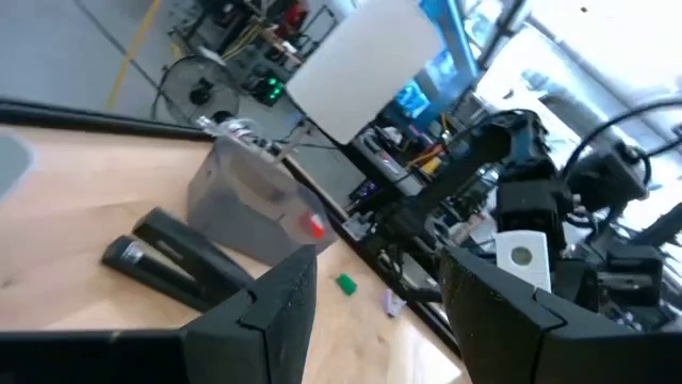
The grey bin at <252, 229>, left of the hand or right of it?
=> left
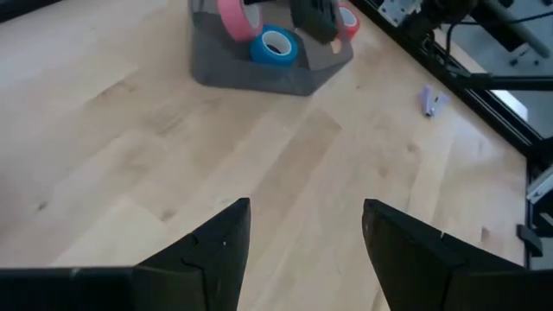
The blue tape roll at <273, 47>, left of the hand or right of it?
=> left
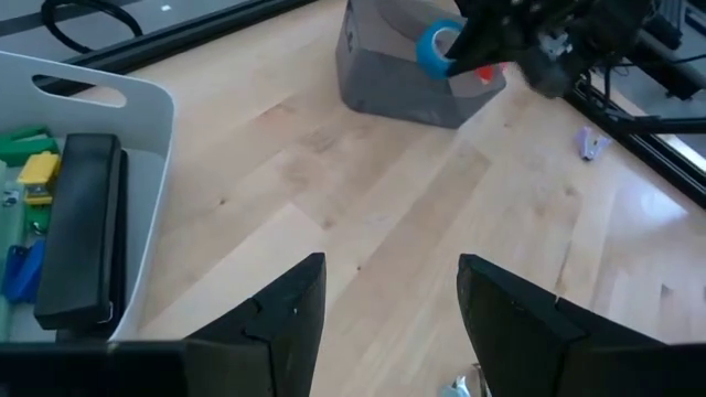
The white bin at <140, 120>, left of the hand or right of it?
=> left
